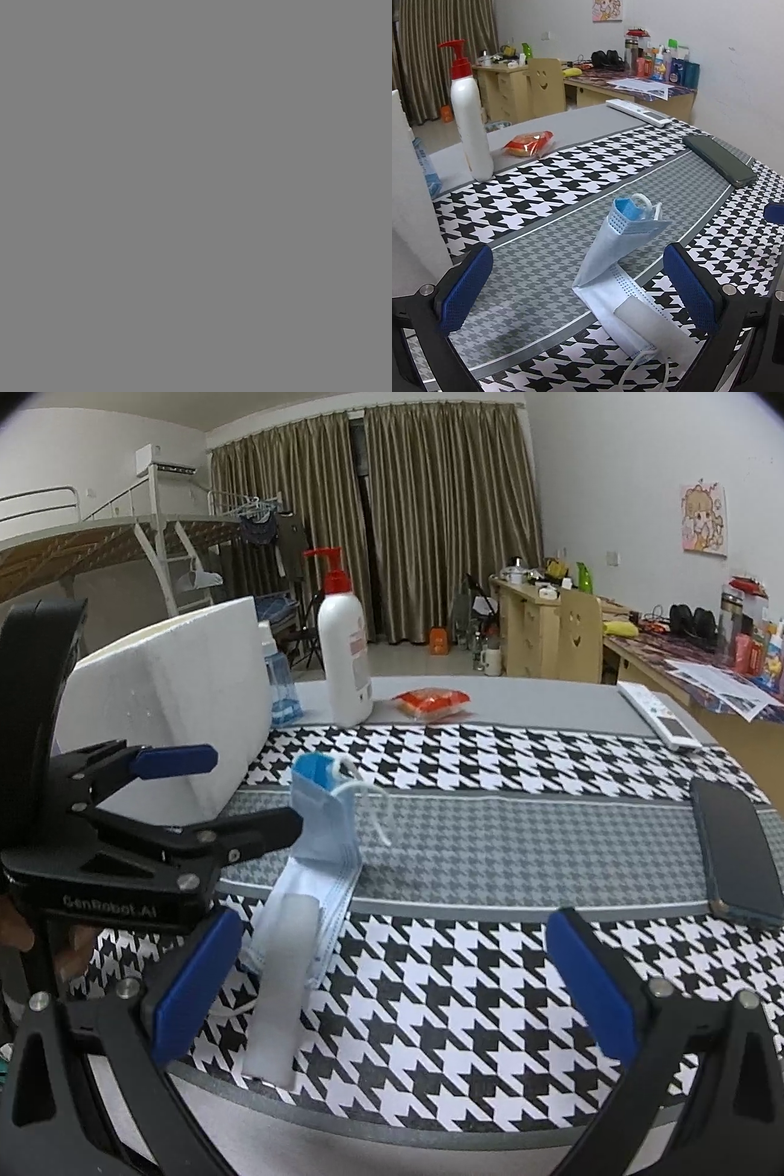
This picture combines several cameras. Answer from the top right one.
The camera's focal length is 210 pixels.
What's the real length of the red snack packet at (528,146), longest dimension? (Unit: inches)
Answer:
3.0 inches
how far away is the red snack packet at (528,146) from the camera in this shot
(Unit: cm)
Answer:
32.2 centimeters
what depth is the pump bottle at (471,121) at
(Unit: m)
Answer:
0.228 meters
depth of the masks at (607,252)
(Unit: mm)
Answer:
133 millimeters
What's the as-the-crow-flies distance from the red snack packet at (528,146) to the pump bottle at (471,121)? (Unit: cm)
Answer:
10.9 centimeters
